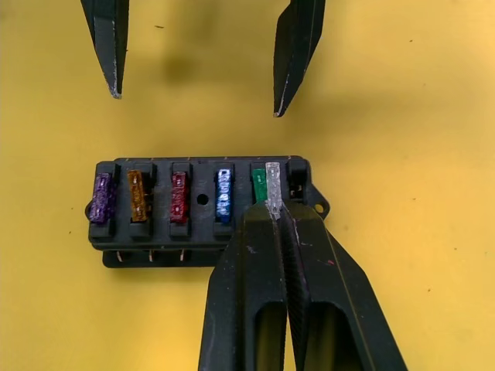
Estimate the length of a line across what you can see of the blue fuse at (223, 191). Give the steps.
Physical size ≈ 2.1 cm
Endpoints: (223, 168), (223, 222)
Apparent size = 222 - 168 = 54 px
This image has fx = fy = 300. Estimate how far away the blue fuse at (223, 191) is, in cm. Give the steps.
Distance = focal length * physical size / apparent size = 300 * 2.1 / 54 = 11.7 cm
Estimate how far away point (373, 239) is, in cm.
13.6
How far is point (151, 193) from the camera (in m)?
0.120
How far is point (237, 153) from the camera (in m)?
0.144
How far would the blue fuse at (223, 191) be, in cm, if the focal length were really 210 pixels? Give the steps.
Distance = focal length * physical size / apparent size = 210 * 2.1 / 54 = 8.2 cm
